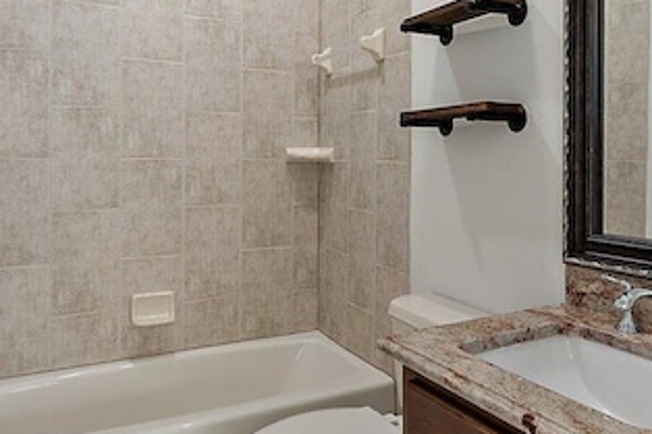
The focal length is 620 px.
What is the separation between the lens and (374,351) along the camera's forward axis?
2549 mm

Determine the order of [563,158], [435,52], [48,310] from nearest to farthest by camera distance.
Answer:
1. [563,158]
2. [435,52]
3. [48,310]

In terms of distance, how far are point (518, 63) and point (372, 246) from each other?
1071mm

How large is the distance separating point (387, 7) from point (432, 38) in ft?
1.25

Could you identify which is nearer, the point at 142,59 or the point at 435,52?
the point at 435,52

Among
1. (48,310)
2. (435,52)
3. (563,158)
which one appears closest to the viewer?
(563,158)

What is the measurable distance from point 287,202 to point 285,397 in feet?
3.16

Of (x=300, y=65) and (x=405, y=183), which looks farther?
(x=300, y=65)

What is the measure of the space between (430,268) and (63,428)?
1.54 m

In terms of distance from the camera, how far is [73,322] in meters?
2.63

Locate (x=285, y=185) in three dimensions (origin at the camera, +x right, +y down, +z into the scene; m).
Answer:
(-0.17, -0.15, 2.93)

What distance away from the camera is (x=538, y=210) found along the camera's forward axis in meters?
1.63

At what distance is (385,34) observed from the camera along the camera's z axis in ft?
7.68

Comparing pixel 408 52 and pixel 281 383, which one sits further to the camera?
pixel 281 383

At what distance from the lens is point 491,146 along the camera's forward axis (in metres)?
1.81

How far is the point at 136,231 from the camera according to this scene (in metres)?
2.69

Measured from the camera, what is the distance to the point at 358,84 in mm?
2575

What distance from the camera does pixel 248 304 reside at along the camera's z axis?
9.56 feet

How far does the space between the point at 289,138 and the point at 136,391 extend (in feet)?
4.06

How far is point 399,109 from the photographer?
2283 millimetres

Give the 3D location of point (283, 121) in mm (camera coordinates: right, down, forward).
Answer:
(-182, -447, 2900)

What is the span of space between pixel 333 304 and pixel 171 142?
3.29ft

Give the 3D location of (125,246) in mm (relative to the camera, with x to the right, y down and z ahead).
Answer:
(-795, 109, 2681)
